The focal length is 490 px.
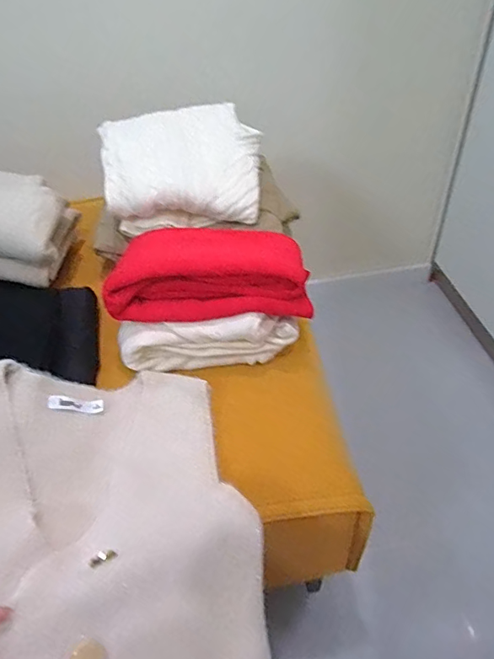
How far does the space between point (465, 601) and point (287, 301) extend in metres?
0.69

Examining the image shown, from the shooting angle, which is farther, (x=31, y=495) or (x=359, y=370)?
(x=359, y=370)

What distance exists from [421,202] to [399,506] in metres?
0.70

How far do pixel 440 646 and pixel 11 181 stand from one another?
105.4 centimetres

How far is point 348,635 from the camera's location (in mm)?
785

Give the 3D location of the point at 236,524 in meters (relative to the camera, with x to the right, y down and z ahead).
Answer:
(-0.010, 0.187, 0.467)

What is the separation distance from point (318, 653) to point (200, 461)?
0.49 meters

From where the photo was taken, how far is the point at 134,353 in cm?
61.4

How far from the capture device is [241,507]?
0.48 meters

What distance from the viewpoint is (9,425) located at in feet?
1.73

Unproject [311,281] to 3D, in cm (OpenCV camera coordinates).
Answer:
(16.7, -12.6, 126.4)

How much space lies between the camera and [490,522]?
36.64 inches

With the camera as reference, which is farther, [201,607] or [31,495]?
[31,495]

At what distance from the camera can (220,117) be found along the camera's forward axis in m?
0.75

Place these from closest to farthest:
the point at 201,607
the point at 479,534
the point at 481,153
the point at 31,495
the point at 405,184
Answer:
1. the point at 201,607
2. the point at 31,495
3. the point at 479,534
4. the point at 481,153
5. the point at 405,184

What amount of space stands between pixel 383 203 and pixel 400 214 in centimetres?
4.9

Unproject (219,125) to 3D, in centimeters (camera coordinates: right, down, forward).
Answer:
(-4.1, -30.9, 73.6)

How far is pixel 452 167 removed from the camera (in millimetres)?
1113

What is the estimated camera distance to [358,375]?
122.9cm

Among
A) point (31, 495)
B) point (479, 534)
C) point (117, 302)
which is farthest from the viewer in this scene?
point (479, 534)

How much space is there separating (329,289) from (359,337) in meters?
0.15

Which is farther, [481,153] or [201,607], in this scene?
[481,153]

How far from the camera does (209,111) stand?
0.76 meters
